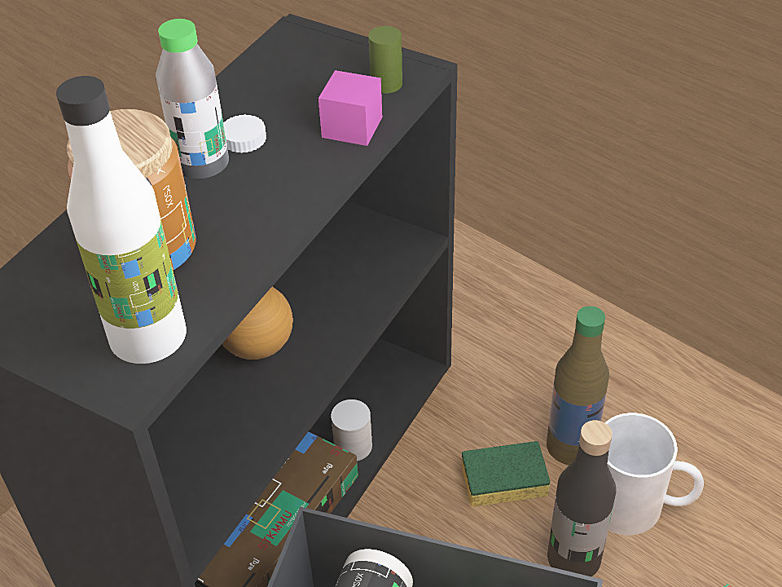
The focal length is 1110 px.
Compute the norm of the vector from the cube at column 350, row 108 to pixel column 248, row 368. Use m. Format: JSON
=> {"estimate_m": 0.300}
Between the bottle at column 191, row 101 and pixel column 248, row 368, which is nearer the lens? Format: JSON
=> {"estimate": "bottle at column 191, row 101"}
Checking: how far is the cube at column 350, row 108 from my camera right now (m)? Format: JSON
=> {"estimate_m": 0.993}
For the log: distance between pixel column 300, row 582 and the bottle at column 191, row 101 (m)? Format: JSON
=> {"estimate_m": 0.510}
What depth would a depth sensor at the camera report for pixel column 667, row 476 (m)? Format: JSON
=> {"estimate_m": 1.199}
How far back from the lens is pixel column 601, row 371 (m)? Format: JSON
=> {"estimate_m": 1.224}
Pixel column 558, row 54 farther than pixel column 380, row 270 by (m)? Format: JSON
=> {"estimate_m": 2.002}
